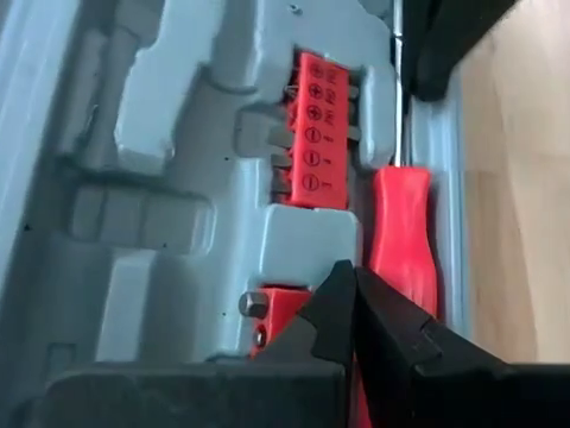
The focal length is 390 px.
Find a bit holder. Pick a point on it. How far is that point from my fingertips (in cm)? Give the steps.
Where the fingertips would meet: at (350, 285), depth: about 11.0 cm
Bit holder: at (317, 128), depth: about 11.5 cm
Ahead = object depth - fingertip depth = 11.5 - 11.0 = 0.5 cm
Right of the fingertips: about -0.9 cm
Down from the fingertips: about -4.5 cm
Straight-line distance = sqrt(ahead^2 + right^2 + down^2) = sqrt(0.5^2 + (-0.9)^2 + (-4.5)^2) = 4.6 cm
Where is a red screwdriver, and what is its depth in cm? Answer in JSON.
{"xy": [403, 243], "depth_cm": 11.1}
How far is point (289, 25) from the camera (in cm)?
11.8
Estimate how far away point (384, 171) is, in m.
0.118
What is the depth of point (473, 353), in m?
0.061
